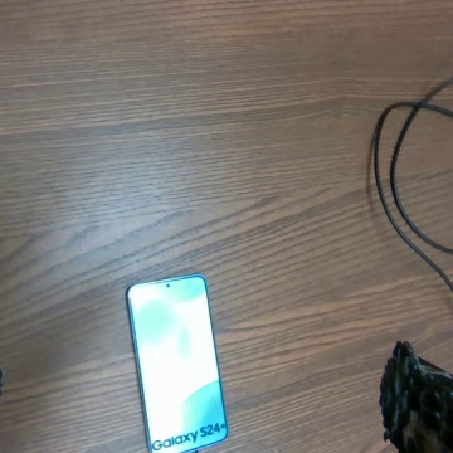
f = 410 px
In which direction and by how much should the end effector translate sideways to align with the phone at pixel (x=167, y=302)?
[A] left by 2.6cm [B] right by 2.6cm

A

Compute the distance along the gripper's forward axis from the finger tips to the phone at pixel (x=167, y=302).
[A] 47.4cm [B] 17.0cm [C] 33.6cm [D] 23.9cm

D

